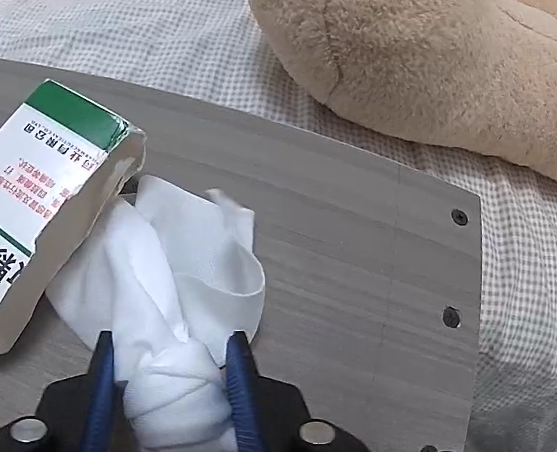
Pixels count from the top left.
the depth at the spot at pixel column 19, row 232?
around 105 mm
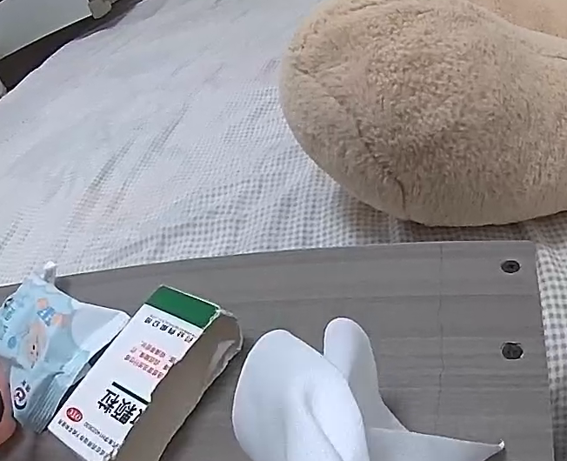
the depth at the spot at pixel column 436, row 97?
around 294 mm
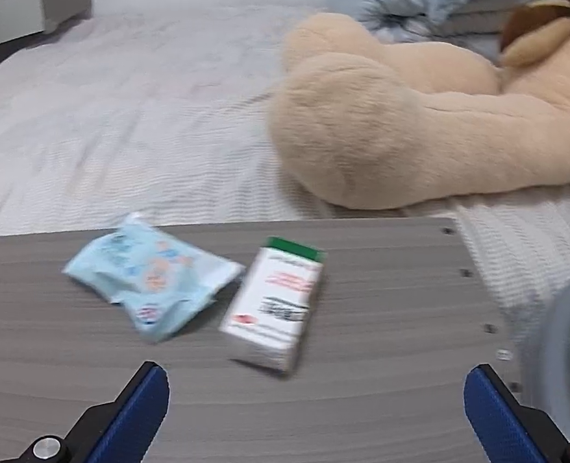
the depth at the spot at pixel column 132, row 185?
around 517 mm
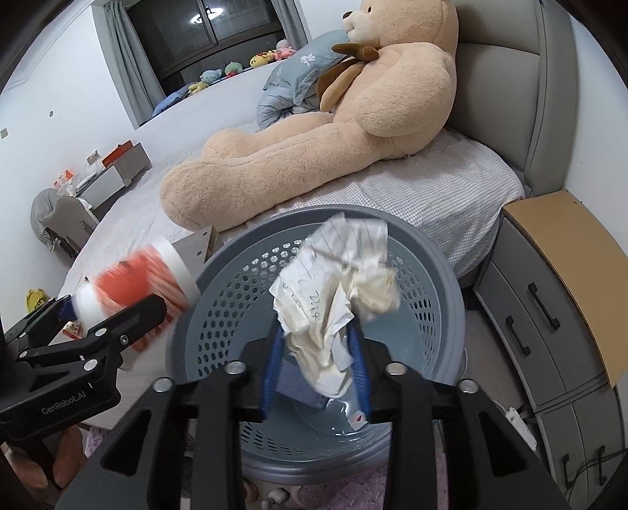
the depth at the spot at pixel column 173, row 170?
around 408 mm
